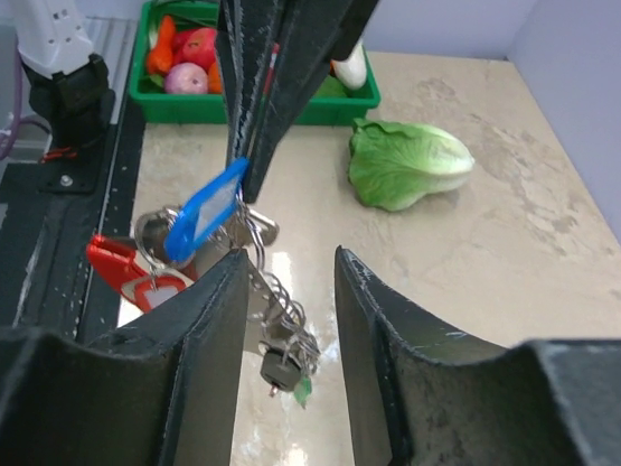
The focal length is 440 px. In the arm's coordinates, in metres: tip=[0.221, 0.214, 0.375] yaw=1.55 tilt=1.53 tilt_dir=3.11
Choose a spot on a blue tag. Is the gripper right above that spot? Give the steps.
Blue tag: pixel (207, 211)
Where the gripper would land: (239, 441)
Error right in the image ≈ -0.027 m
Error up in the image ≈ 0.003 m
Image right, in the arm's axes = (cos(yaw), sin(yaw)) = (cos(1.55), sin(1.55)) = (0.021, 1.000)
Image up, in the arm's axes = (-sin(yaw), cos(yaw)) = (-1.000, 0.021)
Move = error right * image right + error up * image up = -0.027 * (0.021, 1.000) + 0.003 * (-1.000, 0.021) = (-0.004, -0.027) m
New position = tip + move = (0.221, 0.214) + (-0.004, -0.027) = (0.217, 0.187) m
Length of the move = sqrt((-0.004)^2 + (-0.027)^2) = 0.027 m
Lined up (within 0.02 m)? 0.027 >= 0.02, so no
